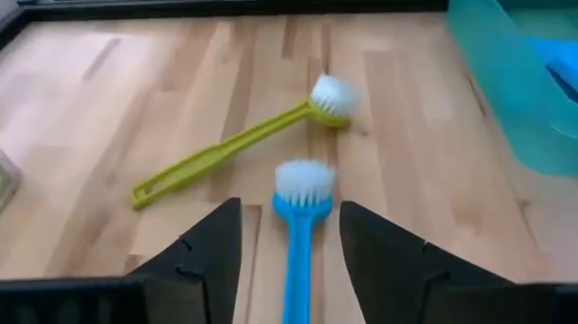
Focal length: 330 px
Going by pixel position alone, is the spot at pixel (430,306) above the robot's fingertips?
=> no
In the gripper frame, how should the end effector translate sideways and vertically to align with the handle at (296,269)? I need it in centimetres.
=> right 0.9 cm, down 7.5 cm
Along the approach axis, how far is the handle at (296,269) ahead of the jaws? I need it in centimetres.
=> 6.4 cm
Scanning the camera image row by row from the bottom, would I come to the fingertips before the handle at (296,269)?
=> no
